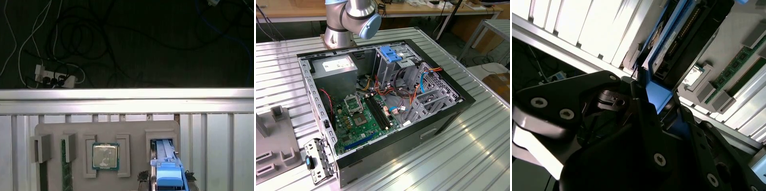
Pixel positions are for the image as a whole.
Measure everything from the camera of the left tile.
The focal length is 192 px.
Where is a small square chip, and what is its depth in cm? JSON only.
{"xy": [105, 155], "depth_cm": 25.9}
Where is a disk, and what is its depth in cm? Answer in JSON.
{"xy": [169, 181], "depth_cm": 12.4}
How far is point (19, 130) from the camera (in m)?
0.277
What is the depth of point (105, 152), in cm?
25.9
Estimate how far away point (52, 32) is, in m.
1.095
